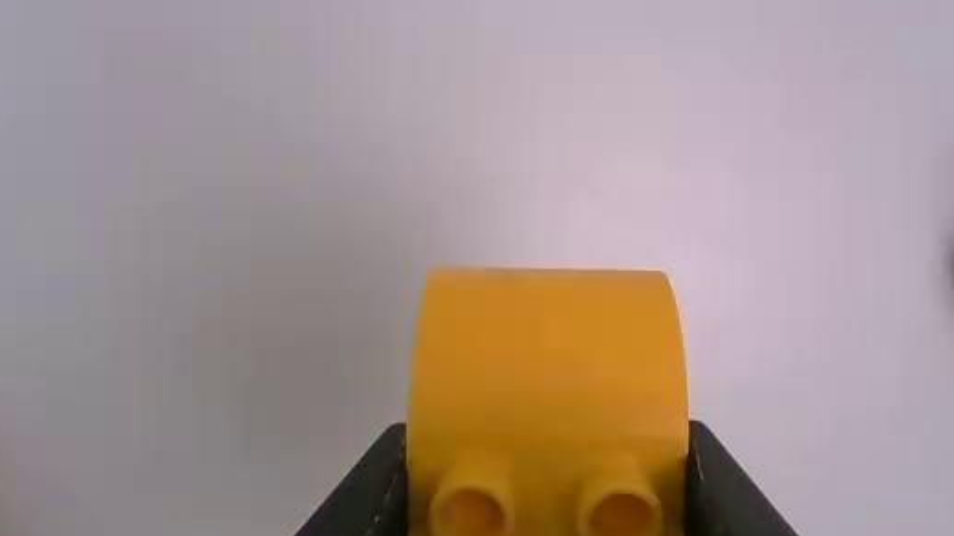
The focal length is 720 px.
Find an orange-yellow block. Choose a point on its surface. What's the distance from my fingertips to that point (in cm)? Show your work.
Where the fingertips would meet: at (533, 467), depth ≈ 9.5 cm
Orange-yellow block: at (548, 412), depth ≈ 8.0 cm
Forward = object depth − fingertip depth = 8.0 − 9.5 = -1.5 cm
Right of the fingertips ≈ 0.2 cm
Down from the fingertips ≈ -1.2 cm
Total distance = √(forward² + right² + down²) = √((-1.5)² + 0.2² + (-1.2)²) = 1.9 cm
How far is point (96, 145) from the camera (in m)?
0.199
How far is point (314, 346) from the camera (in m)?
0.203
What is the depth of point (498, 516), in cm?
7.8
